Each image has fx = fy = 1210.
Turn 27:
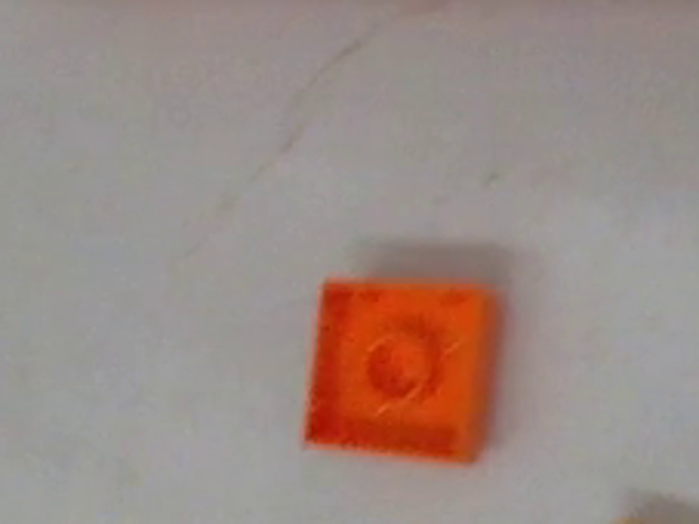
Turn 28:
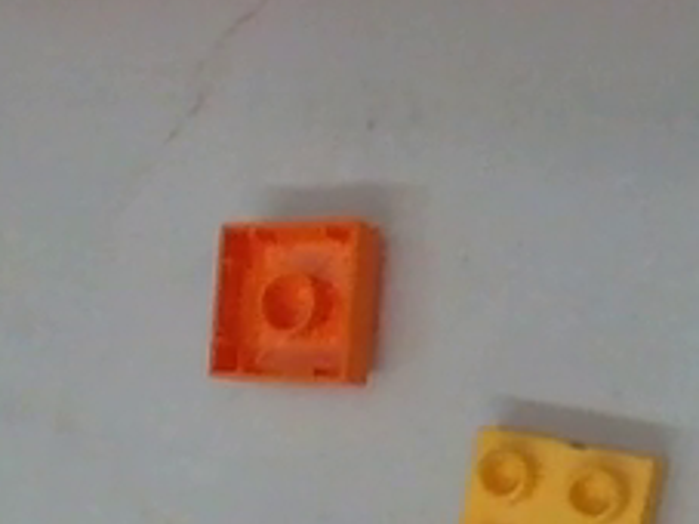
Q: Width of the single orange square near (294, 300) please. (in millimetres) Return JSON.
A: {"estimate_mm": 33}
